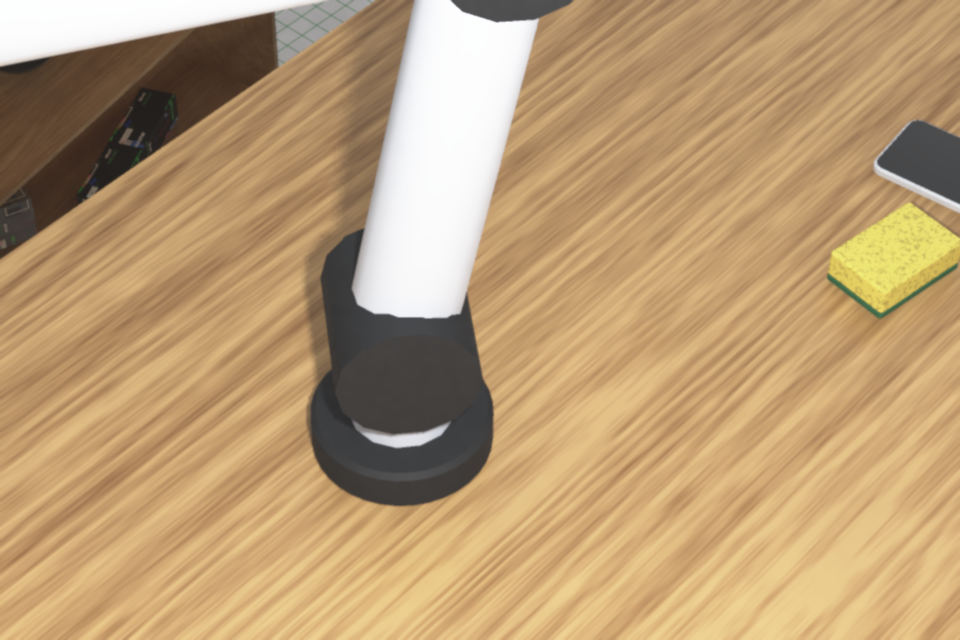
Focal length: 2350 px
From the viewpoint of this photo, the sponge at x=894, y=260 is 1.77 m away.
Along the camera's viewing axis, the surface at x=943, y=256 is 1.77 m out.
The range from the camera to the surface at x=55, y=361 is 1.73 m.
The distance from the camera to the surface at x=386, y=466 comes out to 1.62 m.
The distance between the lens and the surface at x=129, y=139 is 2.90 m.
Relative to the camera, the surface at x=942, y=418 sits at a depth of 1.70 m.
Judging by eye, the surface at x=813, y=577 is 1.60 m from the camera.
